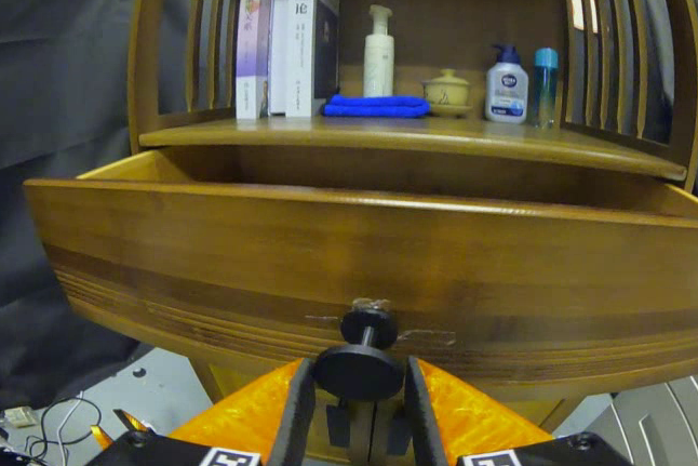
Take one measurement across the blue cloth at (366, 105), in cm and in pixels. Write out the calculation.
Physical span ≈ 13.2 cm
Edges: (325, 105), (428, 107)
Span in pixels = √((428 - 325)² + (107 - 105)²) = 103 px
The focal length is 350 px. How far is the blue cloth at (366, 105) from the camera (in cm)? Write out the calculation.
Depth = focal length × physical span / span in pixels = 350 × 13.2 / 103 = 44.9 cm
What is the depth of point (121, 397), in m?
0.663
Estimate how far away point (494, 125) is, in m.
0.401
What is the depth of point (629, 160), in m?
0.238
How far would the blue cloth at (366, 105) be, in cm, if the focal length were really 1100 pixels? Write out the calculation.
Depth = focal length × physical span / span in pixels = 1100 × 13.2 / 103 = 141.0 cm
